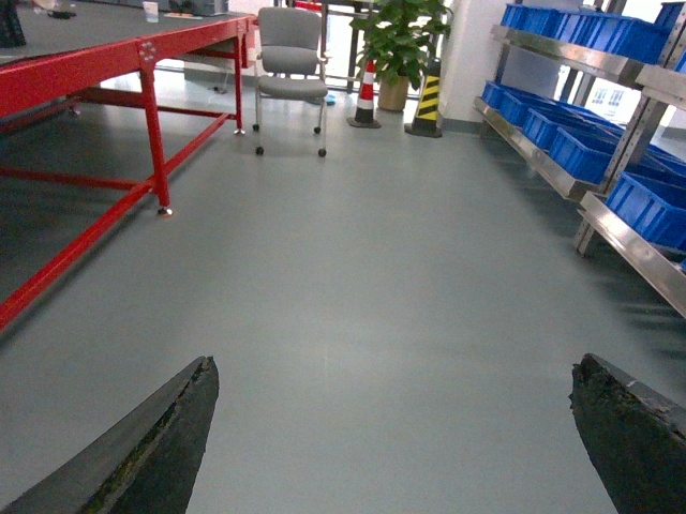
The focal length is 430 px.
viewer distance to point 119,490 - 0.07 meters.
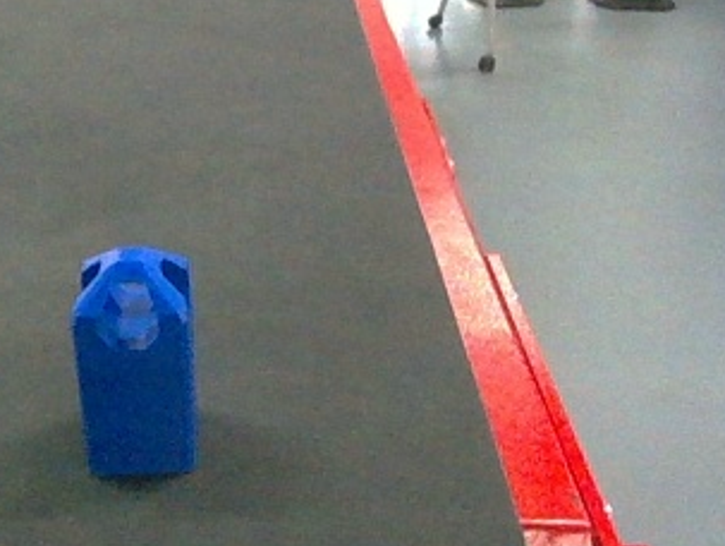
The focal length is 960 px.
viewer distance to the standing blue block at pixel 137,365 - 0.37 meters.
